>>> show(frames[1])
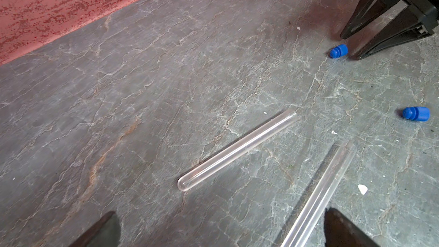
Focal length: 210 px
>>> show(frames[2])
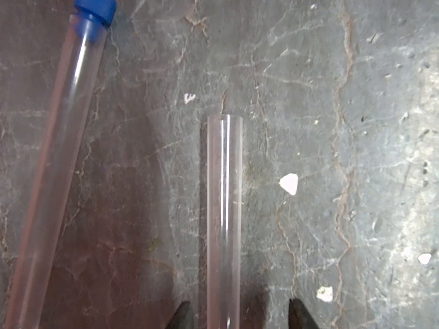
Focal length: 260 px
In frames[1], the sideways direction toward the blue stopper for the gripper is right.
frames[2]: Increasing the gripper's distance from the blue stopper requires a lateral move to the right.
